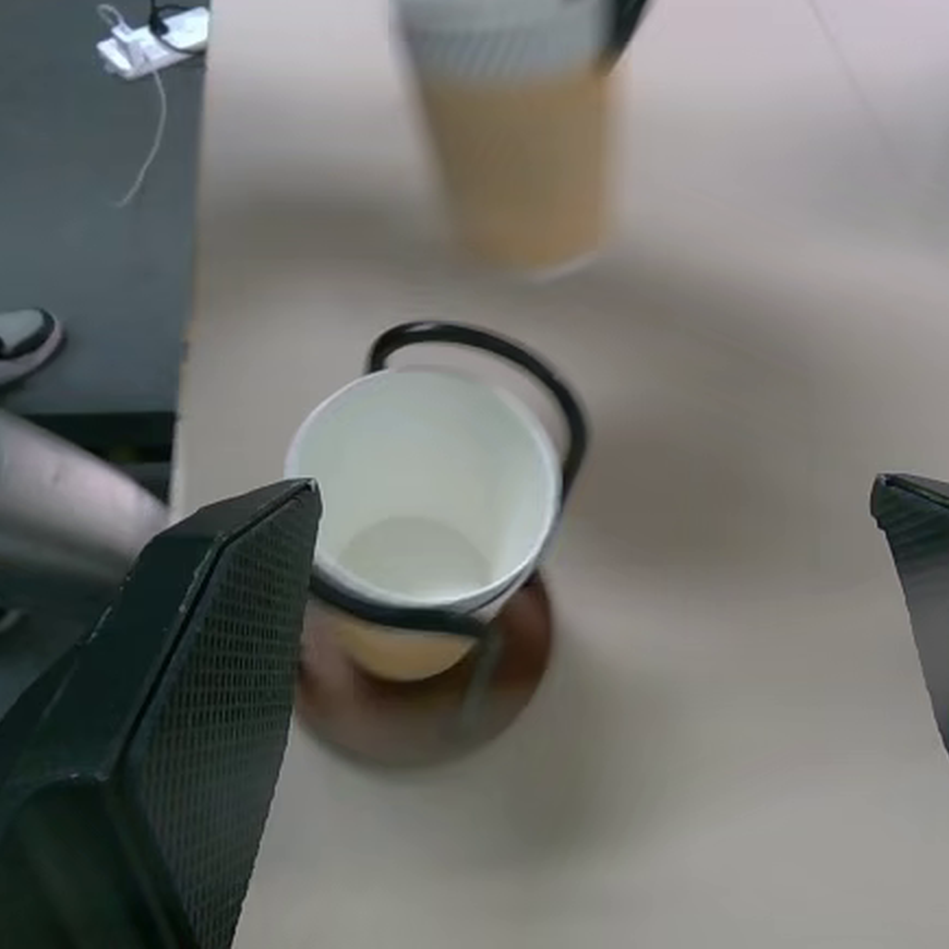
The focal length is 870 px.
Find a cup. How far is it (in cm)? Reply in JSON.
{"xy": [443, 478], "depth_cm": 27.4}
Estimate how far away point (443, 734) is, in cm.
30.0
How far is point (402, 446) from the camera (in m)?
0.27
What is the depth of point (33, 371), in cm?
122.9
